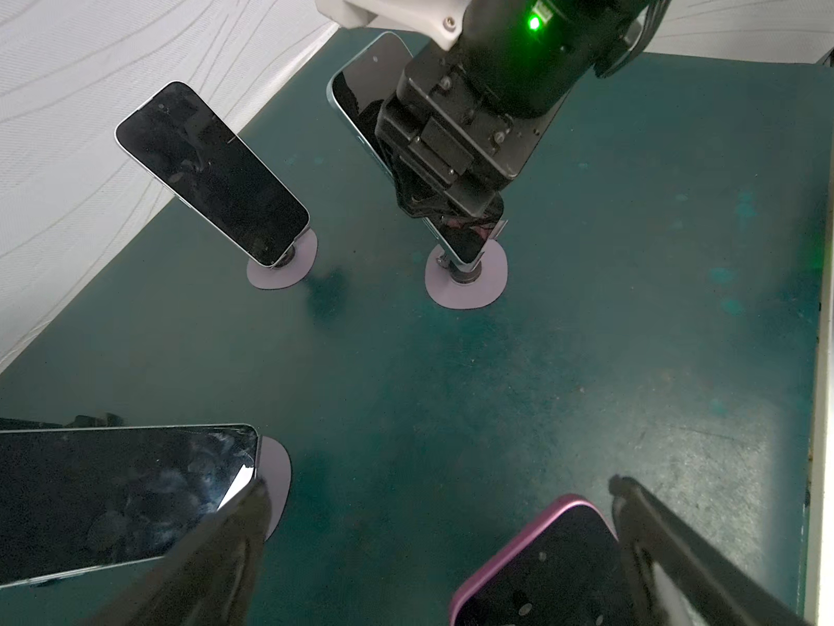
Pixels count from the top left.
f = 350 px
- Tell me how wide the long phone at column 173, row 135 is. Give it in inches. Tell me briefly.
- My estimate is 2.8in.
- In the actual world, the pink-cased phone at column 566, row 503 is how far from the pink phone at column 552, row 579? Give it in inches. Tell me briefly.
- I get 1.0in.
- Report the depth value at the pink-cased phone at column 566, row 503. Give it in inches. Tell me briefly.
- I'd estimate 5.4in.
